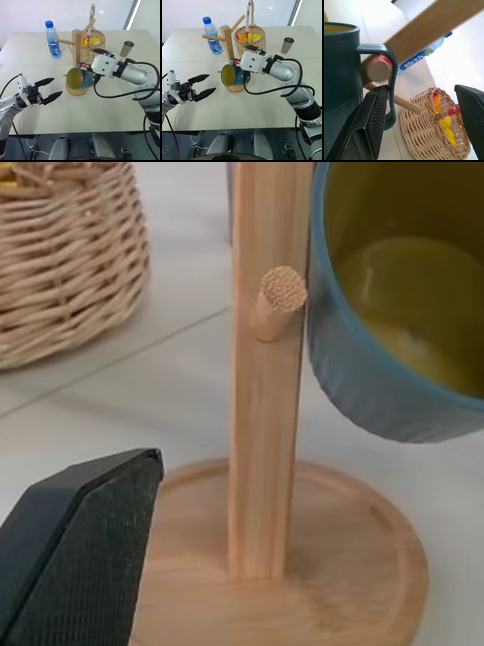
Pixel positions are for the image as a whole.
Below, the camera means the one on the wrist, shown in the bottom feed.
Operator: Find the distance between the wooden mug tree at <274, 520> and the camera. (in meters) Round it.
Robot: Approximately 0.22 m.
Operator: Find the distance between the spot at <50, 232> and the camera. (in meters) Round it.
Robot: Approximately 0.35 m.
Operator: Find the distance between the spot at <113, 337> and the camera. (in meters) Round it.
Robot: Approximately 0.42 m.
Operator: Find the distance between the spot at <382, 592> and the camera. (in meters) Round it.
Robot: Approximately 0.23 m.
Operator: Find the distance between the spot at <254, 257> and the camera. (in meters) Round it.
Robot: Approximately 0.18 m.
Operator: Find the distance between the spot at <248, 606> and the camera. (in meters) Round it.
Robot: Approximately 0.23 m.
